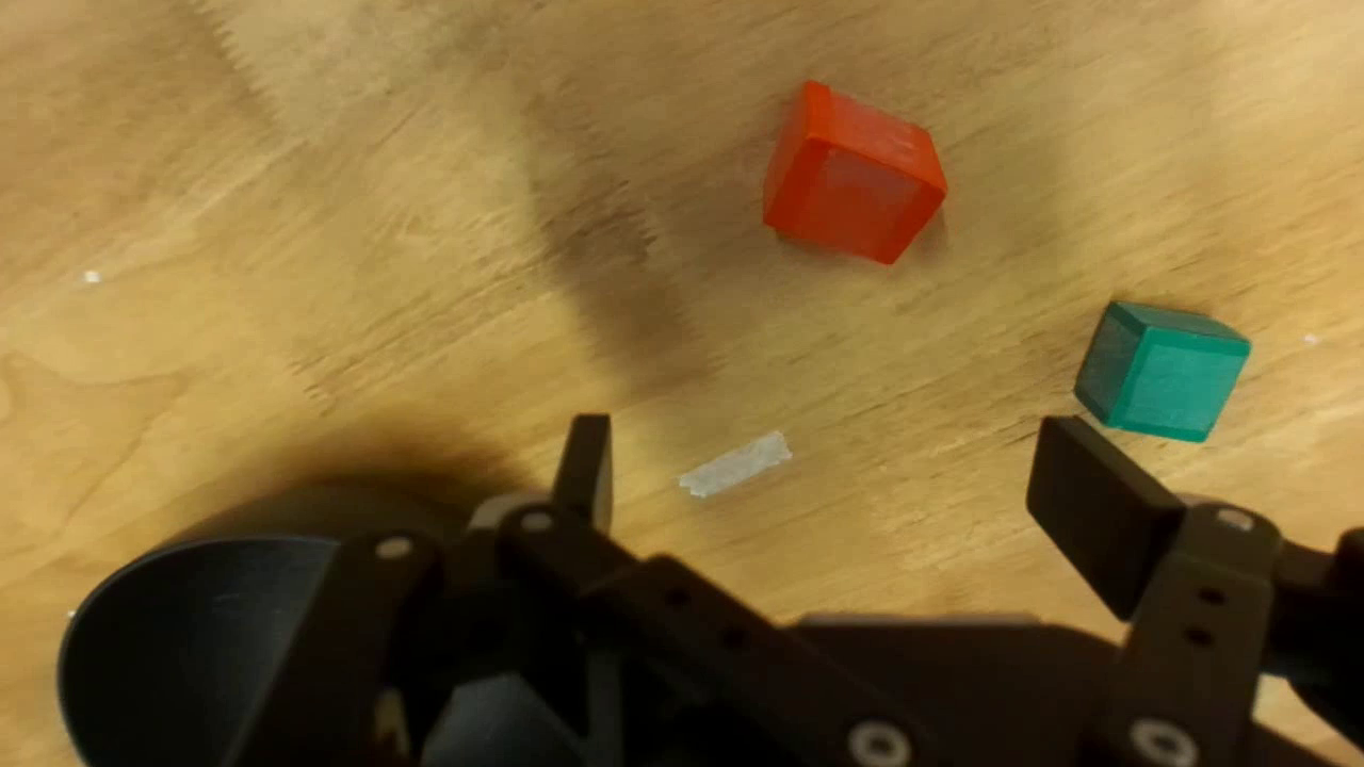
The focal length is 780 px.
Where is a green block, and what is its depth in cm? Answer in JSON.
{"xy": [1171, 372], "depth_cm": 23.1}
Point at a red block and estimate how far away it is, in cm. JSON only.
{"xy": [851, 176], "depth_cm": 19.8}
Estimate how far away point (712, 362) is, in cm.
26.3
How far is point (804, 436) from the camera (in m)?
0.274
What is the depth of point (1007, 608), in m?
0.304
